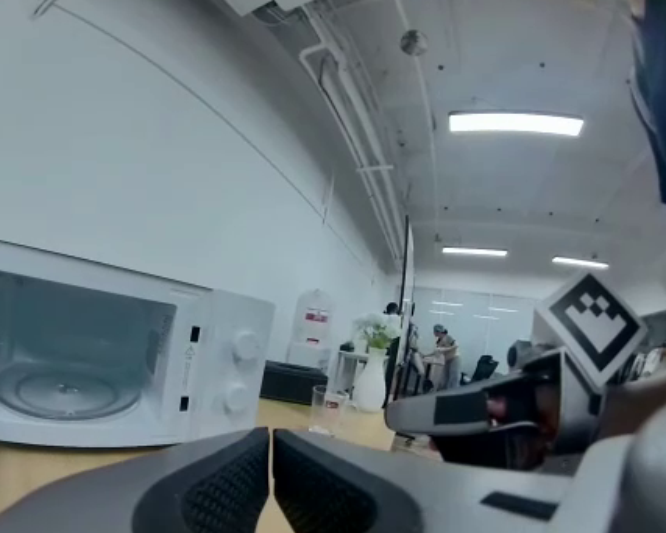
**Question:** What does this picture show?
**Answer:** A gripper faces a wooden table with a white microwave, a clear glass and a white vase of flowers, in a white room with people in the background.

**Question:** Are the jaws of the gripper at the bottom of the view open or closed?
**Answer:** Closed, or very nearly

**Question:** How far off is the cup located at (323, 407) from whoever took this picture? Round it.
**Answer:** 0.4 m

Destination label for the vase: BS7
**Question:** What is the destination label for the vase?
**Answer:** The vase's destination label is BS7.

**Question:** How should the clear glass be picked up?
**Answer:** Gently, keeping it upright

